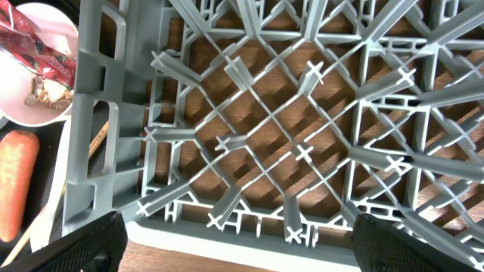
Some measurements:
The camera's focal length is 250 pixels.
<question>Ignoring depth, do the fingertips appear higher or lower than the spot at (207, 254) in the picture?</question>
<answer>higher</answer>
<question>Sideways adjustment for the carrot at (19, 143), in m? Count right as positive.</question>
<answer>-0.247</answer>
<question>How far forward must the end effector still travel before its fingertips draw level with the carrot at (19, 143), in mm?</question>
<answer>169</answer>
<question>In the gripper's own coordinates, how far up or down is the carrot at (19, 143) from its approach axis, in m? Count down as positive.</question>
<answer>0.050</answer>
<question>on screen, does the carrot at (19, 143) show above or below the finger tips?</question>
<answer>above</answer>
